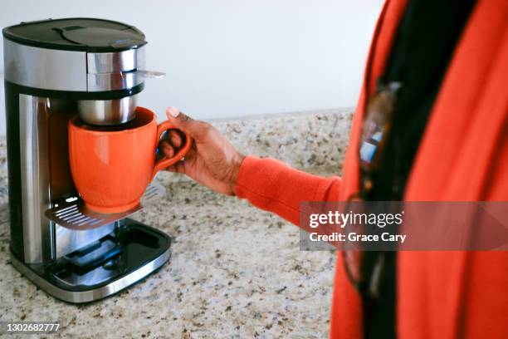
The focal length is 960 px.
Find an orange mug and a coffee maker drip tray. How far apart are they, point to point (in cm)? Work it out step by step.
Orange mug: at (118, 160), depth ≈ 98.8 cm
Coffee maker drip tray: at (102, 263), depth ≈ 110.4 cm
Difference across the image ≈ 12.3 cm
Depth difference = 110.4 - 98.8 = 11.6 cm
Straight-line distance = √(difference across the image² + depth difference²) = √(12.3² + 11.6²) = 16.9 cm
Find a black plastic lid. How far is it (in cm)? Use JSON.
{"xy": [77, 34], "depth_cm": 99.2}
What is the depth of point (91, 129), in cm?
99.1
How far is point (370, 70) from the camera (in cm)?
76.3
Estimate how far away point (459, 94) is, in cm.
69.4
